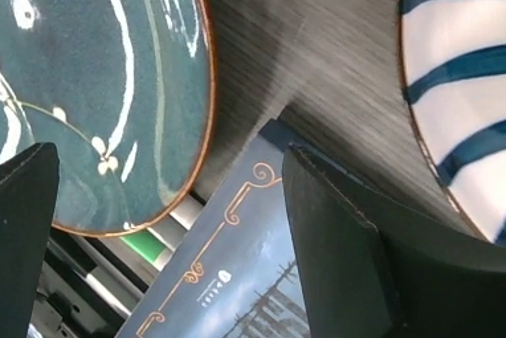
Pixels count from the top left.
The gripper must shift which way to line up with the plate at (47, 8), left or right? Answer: Left
